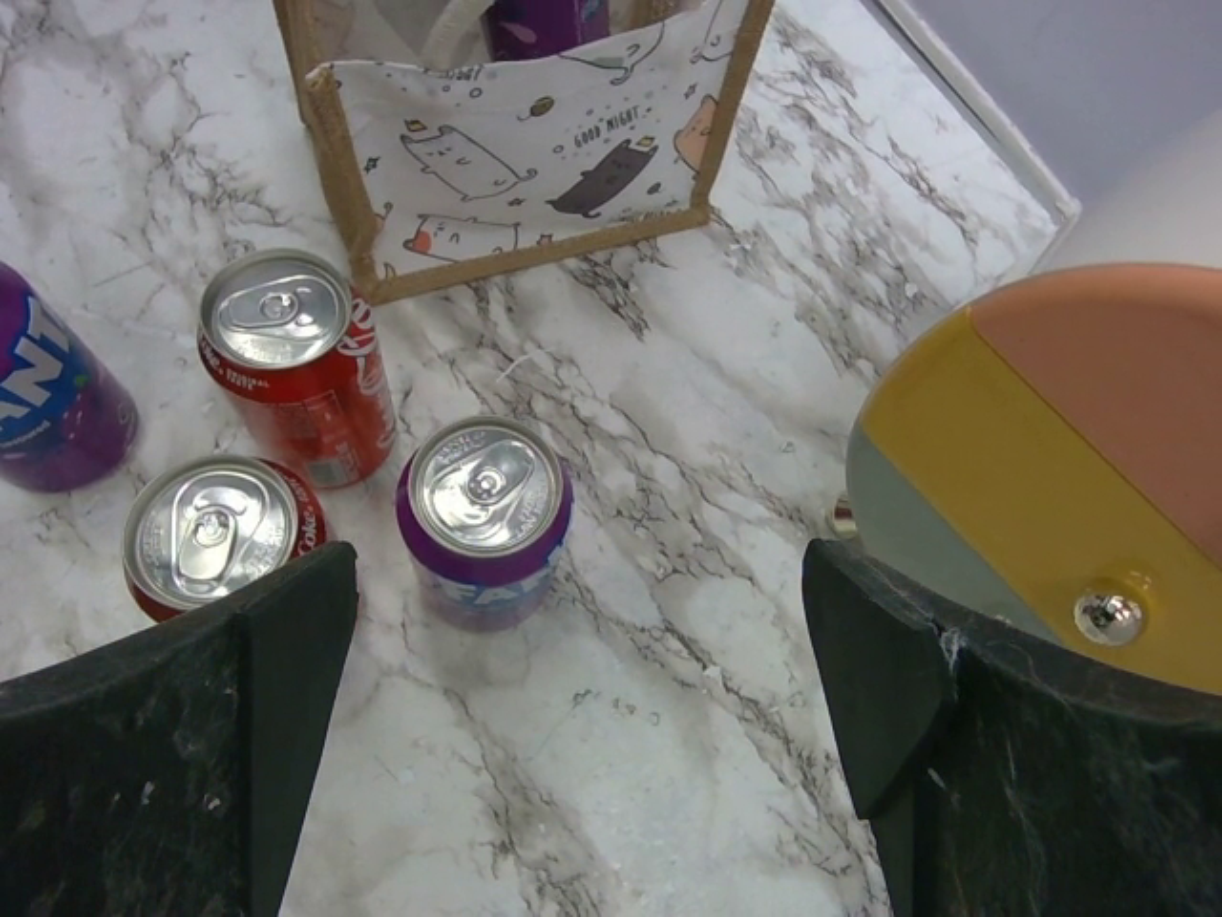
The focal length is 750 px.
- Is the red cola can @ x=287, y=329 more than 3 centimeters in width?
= yes
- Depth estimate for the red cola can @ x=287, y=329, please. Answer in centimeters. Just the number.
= 27.7
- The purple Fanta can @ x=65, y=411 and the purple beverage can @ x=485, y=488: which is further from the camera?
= purple Fanta can
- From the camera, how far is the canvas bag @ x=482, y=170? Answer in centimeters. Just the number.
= 37.0
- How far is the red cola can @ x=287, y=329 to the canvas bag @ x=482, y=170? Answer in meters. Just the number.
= 0.144
